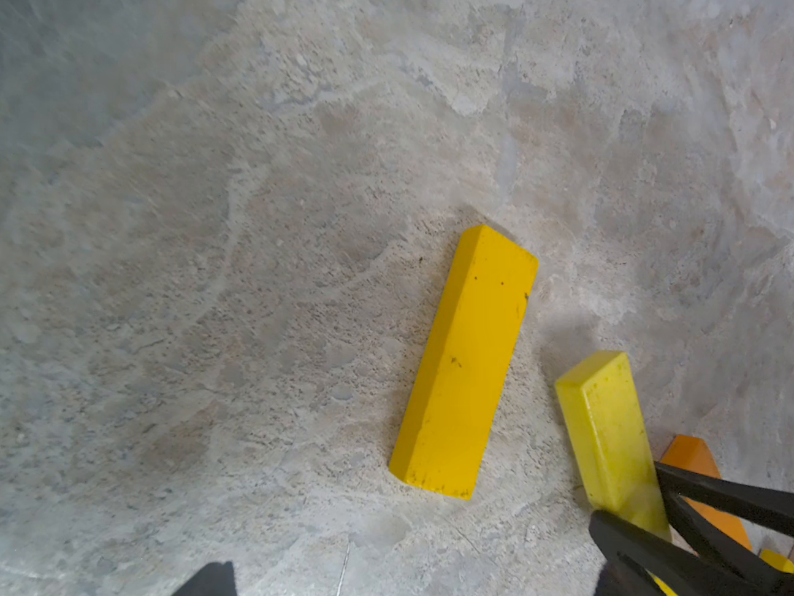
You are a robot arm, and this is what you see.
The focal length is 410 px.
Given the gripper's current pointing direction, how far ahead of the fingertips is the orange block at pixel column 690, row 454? 9.8 centimetres
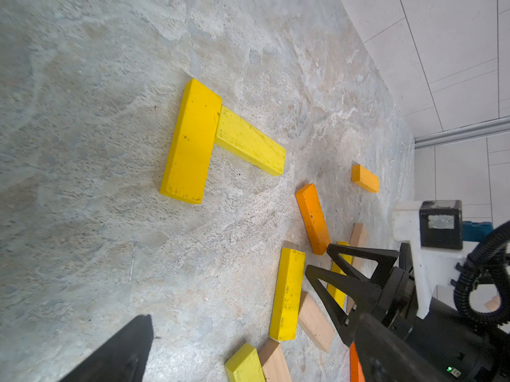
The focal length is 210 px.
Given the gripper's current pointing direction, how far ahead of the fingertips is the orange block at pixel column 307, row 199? 17.0 centimetres
